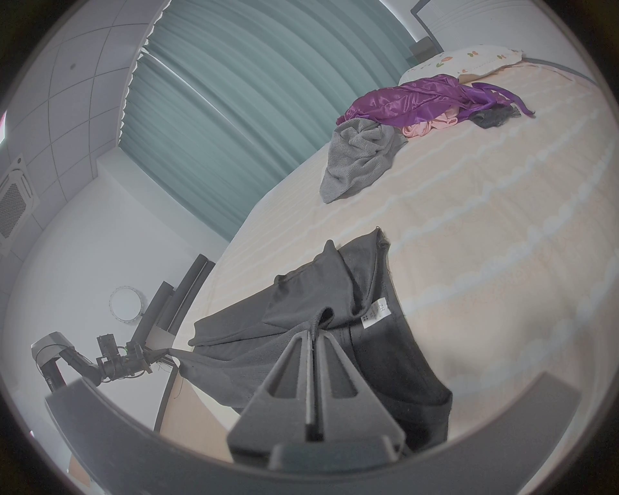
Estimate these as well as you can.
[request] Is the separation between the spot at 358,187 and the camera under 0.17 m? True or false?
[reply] False.
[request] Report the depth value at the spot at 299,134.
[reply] 1.34 m.
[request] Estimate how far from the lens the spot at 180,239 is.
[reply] 2.12 m.
